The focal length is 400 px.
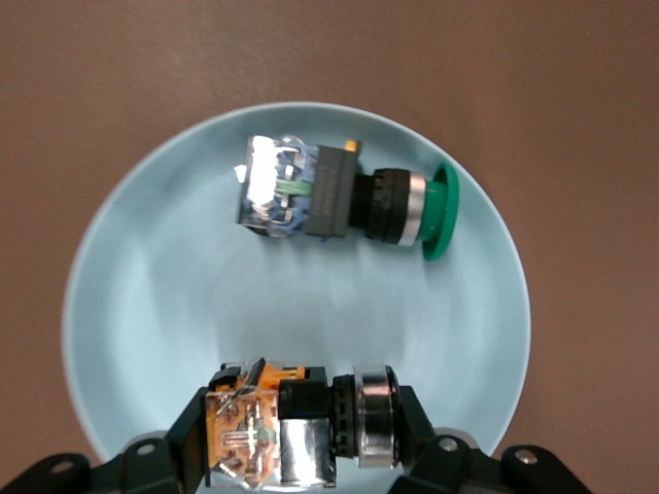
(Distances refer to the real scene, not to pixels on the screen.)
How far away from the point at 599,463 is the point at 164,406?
204mm

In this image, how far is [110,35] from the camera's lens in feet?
0.55

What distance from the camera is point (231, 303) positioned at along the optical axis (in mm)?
173

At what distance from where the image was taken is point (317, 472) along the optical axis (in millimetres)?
134

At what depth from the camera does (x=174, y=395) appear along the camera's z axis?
0.570 ft

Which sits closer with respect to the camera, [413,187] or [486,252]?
[413,187]

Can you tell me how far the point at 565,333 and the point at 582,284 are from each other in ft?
0.08

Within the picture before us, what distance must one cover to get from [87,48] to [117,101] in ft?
0.08

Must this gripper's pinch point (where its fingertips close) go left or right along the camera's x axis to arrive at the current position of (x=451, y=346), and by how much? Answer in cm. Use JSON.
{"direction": "right", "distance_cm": 6.3}

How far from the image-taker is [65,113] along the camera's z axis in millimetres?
168

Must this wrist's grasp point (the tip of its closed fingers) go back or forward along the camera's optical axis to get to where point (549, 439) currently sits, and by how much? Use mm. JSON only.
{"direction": "forward", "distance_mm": 23}

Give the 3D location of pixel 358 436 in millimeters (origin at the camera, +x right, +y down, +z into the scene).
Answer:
(9, 63, 135)

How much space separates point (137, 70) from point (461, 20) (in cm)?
14.2

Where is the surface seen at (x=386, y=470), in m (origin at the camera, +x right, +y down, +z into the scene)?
(0.024, 0.099, 0.178)

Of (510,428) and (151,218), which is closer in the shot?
(151,218)

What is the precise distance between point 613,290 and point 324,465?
0.15m

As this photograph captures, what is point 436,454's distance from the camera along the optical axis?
0.352 feet

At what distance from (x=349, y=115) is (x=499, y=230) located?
7.5 centimetres

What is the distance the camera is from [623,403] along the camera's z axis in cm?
18.7

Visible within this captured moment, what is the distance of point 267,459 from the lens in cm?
13.5

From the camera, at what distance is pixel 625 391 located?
0.19 metres

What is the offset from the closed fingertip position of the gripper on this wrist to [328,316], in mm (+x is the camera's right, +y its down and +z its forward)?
(9, -34, 11)

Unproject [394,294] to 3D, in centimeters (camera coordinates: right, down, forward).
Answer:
(2.7, 1.9, 17.6)

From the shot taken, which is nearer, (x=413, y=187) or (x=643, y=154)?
(x=413, y=187)

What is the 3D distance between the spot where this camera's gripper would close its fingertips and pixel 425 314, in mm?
63
